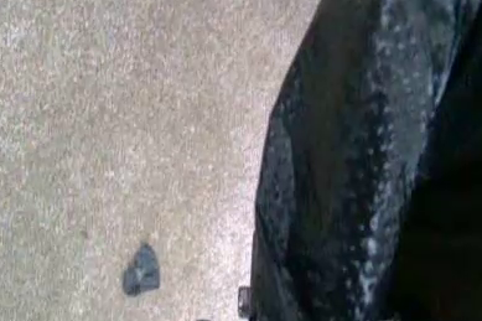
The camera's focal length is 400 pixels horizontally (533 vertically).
Q1. Looking at the picture, what's the actual width of the small dark scrap located at <140, 268>? Give it in metres.
A1. 0.038 meters.

Q2. distance camera the small dark scrap located at <140, 268>
Give it in metres.
A2. 0.441 meters.

